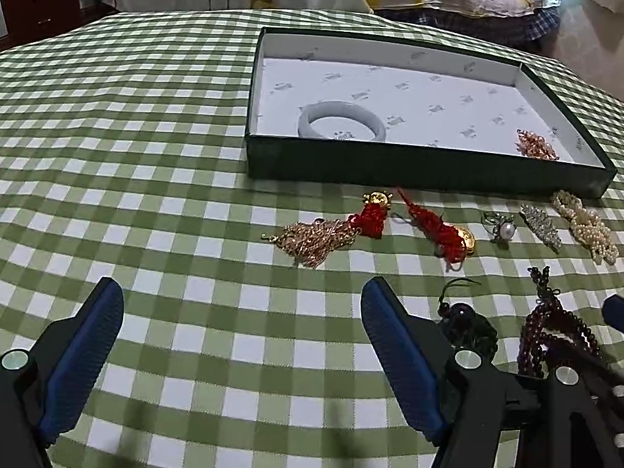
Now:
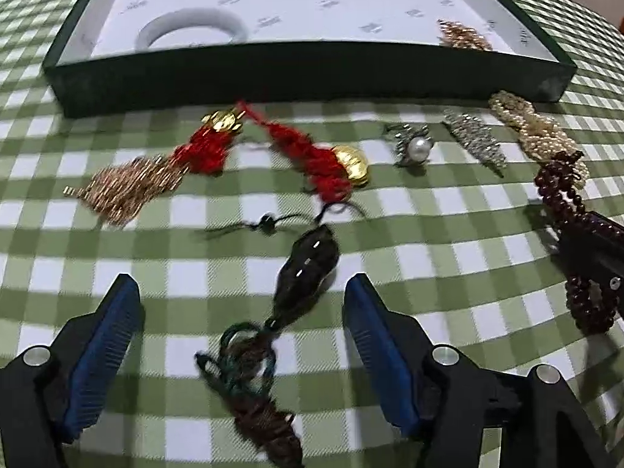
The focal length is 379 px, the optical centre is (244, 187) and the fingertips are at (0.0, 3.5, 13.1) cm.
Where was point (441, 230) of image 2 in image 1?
[518, 287]
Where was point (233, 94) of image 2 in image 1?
[378, 178]
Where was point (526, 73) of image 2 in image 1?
[579, 176]
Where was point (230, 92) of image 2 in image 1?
[376, 177]
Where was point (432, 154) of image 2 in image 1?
[514, 235]
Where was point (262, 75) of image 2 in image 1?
[399, 167]
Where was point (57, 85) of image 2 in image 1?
[250, 151]
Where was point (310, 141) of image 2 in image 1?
[441, 220]
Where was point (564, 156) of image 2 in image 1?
[601, 241]
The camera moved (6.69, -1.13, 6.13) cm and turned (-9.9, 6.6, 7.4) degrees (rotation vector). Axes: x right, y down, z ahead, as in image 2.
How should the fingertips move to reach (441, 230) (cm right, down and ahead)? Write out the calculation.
Same point in image 1: (518, 287)
Lens distortion: too large to triangulate
Depth ≈ 14.3 cm
Right of the camera ≈ 8.3 cm
Down from the camera ≈ 1.8 cm
Offset = (right, down, depth) - fingertips = (8.3, 1.8, 14.3) - (0.0, 3.5, 13.1) = (8.3, -1.7, 1.2) cm
Between the fingers? no
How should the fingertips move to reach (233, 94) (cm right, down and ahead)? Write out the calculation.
Same point in image 1: (378, 178)
Lens distortion: too large to triangulate
Depth ≈ 18.6 cm
Right of the camera = (x - centre x) · depth / focal length = (233 - 244) · 18.6 / 379 = -0.5 cm
Down from the camera = (y - centre y) · depth / focal length = (94 - 187) · 18.6 / 379 = -4.6 cm
Offset = (right, down, depth) - fingertips = (-0.5, -4.6, 18.6) - (0.0, 3.5, 13.1) = (-0.5, -8.1, 5.5) cm
Between the fingers? no
